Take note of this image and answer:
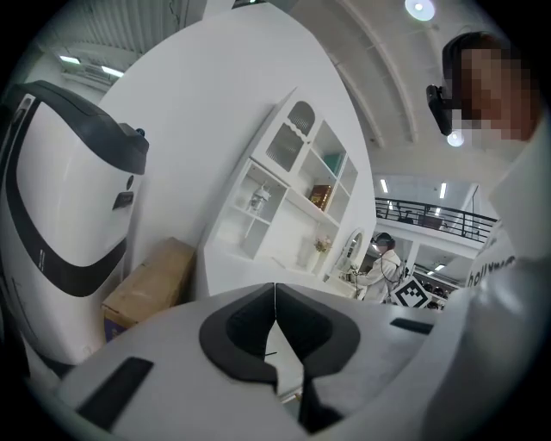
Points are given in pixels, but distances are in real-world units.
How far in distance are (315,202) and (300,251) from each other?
0.540m

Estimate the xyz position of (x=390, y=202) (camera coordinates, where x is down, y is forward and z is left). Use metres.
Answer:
(-0.702, 4.194, -4.615)

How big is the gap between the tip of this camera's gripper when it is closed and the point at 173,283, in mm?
458

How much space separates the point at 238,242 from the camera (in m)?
0.924

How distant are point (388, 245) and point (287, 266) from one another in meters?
1.704

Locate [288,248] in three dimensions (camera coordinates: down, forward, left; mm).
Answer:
(265, 1202, -130)

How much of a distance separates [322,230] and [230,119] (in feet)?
4.076

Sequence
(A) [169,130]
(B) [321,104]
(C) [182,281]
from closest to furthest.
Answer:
(C) [182,281], (A) [169,130], (B) [321,104]

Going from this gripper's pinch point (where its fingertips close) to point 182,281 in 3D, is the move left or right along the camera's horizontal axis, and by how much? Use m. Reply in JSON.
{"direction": "left", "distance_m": 0.369}

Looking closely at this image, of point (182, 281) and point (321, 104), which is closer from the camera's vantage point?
point (182, 281)

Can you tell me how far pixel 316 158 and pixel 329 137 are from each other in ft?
1.090

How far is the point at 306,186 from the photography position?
116.5 cm

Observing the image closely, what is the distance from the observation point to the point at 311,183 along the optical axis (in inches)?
46.69

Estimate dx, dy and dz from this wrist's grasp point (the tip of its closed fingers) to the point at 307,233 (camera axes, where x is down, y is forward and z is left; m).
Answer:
(0.085, 1.194, -0.327)

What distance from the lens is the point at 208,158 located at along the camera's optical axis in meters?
0.712

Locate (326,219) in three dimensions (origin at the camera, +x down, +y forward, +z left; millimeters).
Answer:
(-10, 1088, -449)

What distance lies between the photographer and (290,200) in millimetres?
1054

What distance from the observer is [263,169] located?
0.665 meters

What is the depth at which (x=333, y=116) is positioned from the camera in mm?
1204

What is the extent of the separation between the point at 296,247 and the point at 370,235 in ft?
7.047

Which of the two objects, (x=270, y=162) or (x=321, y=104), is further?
(x=321, y=104)

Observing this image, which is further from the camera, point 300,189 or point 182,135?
point 300,189

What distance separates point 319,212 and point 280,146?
1.905 feet

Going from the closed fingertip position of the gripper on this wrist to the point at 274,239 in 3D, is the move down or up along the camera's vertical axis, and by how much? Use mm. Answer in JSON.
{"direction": "down", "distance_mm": 104}

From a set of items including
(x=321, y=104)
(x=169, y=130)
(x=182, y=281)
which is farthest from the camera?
(x=321, y=104)

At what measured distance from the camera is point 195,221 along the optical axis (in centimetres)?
74.3

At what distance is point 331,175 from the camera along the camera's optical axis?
3.269 ft
